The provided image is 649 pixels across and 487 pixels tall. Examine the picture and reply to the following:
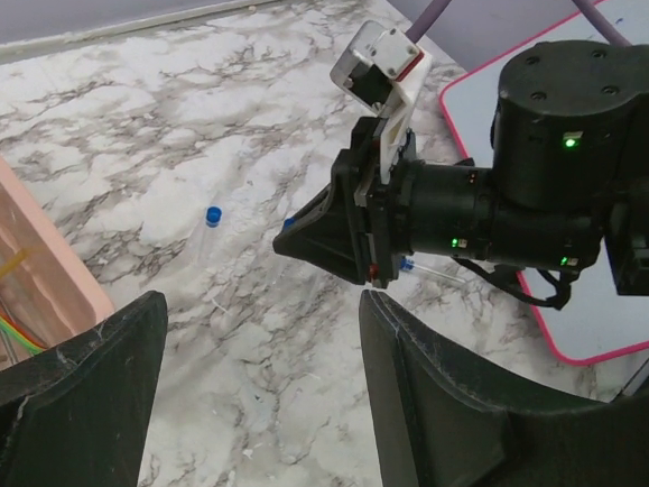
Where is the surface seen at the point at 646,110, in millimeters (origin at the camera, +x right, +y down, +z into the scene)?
(134, -56, 211)

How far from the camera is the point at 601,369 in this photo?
549 mm

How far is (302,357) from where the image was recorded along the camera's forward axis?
459 mm

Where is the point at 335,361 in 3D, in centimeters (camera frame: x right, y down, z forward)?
(1.0, 11.3, 46.5)

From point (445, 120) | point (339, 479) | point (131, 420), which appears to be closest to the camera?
point (131, 420)

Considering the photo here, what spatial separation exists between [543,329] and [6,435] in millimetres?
538

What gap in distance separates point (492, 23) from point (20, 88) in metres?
0.688

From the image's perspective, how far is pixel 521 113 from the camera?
0.715 feet

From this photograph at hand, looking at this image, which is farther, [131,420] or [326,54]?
[326,54]

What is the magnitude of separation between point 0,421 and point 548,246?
0.882ft

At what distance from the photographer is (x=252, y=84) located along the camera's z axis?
0.648 m

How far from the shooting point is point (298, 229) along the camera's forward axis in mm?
353

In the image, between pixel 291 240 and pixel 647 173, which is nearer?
pixel 647 173

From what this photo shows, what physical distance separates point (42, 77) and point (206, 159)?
226mm

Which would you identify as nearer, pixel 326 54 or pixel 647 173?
pixel 647 173

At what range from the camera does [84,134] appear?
20.74 inches

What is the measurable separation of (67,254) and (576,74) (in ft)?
0.964

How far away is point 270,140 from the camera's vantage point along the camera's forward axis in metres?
0.601

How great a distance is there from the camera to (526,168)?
239 millimetres

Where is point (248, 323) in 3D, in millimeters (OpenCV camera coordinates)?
(-74, 76, 461)

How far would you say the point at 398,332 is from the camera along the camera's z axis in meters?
0.108

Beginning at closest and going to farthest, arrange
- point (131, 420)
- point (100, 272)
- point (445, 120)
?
point (131, 420), point (100, 272), point (445, 120)

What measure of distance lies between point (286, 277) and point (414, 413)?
413 millimetres
